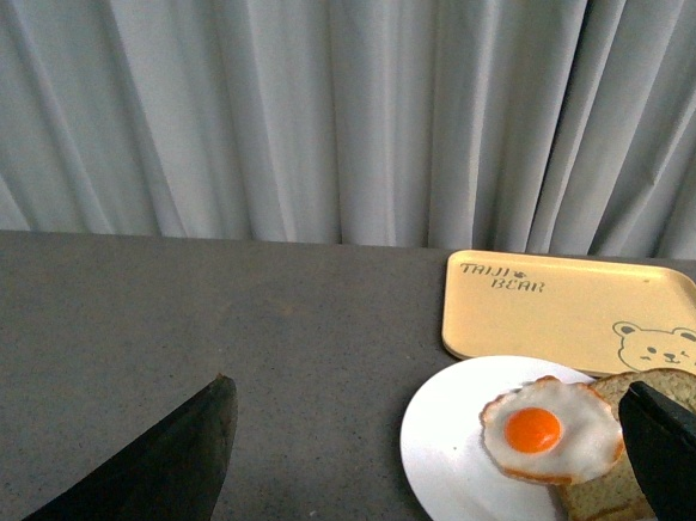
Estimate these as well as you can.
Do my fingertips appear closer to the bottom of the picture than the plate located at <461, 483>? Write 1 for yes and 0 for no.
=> 0.
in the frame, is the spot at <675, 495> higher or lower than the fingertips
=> Lower.
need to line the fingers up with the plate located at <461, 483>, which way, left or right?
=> Right.
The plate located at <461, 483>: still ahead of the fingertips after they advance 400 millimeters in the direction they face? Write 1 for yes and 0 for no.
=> 0
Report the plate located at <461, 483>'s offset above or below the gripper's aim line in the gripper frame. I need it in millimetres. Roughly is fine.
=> Down: 232 millimeters.
